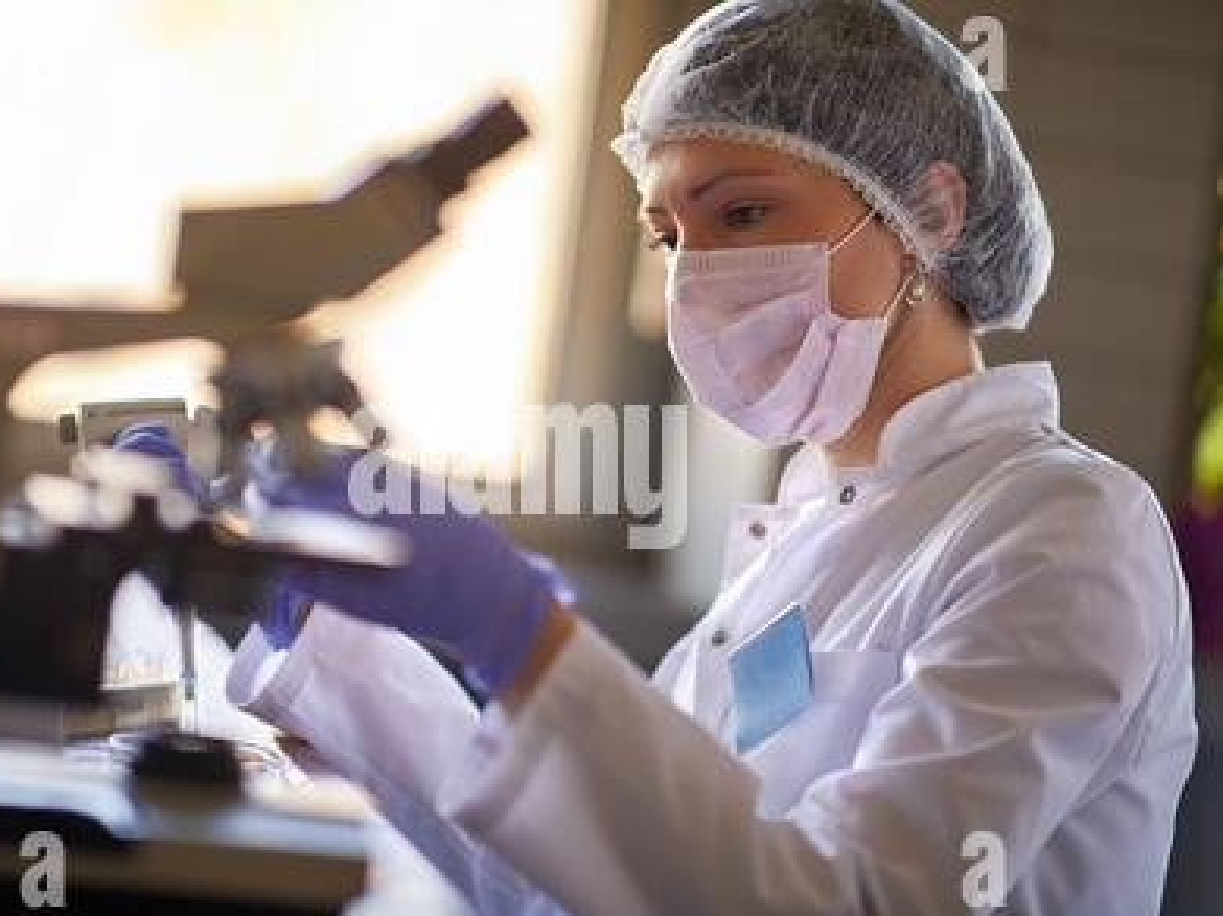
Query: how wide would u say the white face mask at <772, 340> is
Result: 0.14 metres.
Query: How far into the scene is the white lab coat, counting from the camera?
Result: 1.26 metres.
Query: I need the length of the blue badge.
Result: 0.08 metres.
